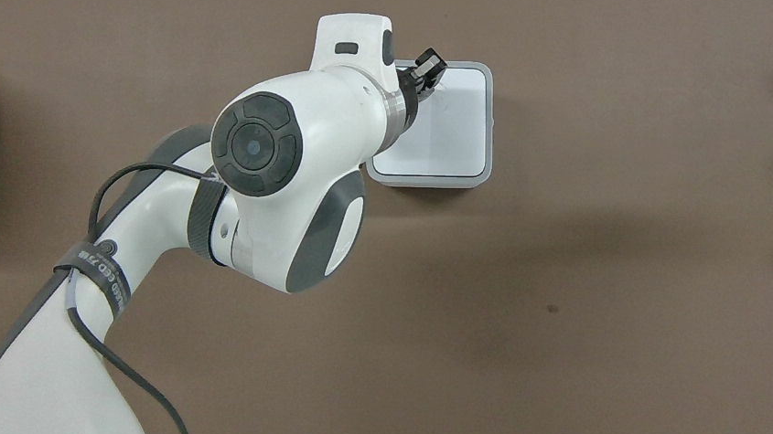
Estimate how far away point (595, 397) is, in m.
0.835
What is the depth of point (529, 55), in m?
0.897
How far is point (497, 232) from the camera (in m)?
0.860
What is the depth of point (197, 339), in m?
0.834
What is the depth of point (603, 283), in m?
0.853
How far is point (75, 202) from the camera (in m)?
0.854
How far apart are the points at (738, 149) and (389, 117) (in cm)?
57.5
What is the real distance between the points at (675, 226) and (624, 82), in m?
0.212
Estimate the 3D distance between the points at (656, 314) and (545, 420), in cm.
20.5
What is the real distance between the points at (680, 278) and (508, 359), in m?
0.260
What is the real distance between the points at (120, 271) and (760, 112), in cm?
82.0
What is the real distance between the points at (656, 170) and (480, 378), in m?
0.375
